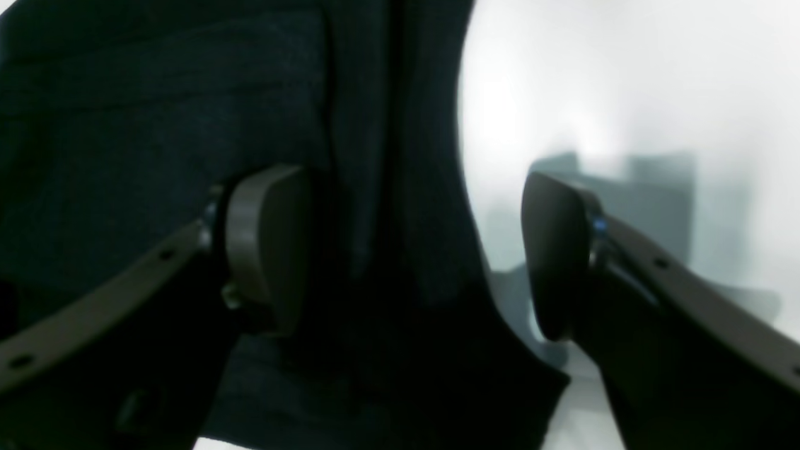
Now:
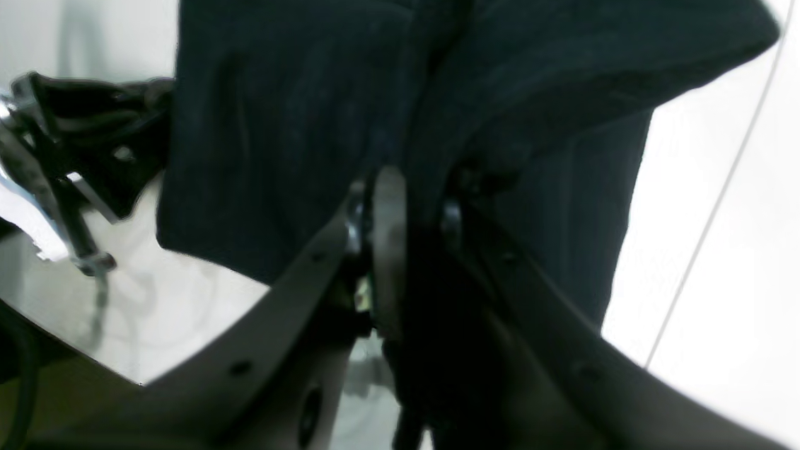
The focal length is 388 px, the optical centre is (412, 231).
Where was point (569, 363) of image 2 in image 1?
on the gripper
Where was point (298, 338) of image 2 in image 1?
on the gripper
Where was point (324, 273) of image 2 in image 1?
on the gripper
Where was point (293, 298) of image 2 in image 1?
on the gripper
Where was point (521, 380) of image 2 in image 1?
on the gripper
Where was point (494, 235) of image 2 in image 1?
on the gripper
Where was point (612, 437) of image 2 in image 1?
on the gripper
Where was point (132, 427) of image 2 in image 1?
on the gripper
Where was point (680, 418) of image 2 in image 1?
on the gripper
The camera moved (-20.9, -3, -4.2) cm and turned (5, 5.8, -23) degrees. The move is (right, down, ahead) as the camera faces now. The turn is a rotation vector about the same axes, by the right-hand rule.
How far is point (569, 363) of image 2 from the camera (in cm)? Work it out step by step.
In image 1: it moves with the camera, so can't triangulate
Depth by eye ≈ 5.8 cm
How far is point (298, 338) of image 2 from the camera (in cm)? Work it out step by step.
In image 1: it moves with the camera, so can't triangulate
Depth by eye ≈ 6.3 cm
